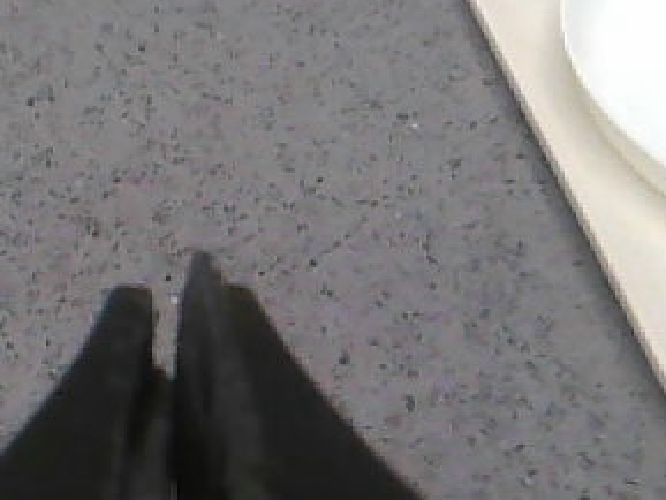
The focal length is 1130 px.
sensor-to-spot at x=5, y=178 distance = 34.2cm.
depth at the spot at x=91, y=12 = 39.9cm.
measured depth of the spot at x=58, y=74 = 37.5cm.
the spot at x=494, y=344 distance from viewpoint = 30.4cm.
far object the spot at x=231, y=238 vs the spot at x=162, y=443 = The spot at x=231, y=238.
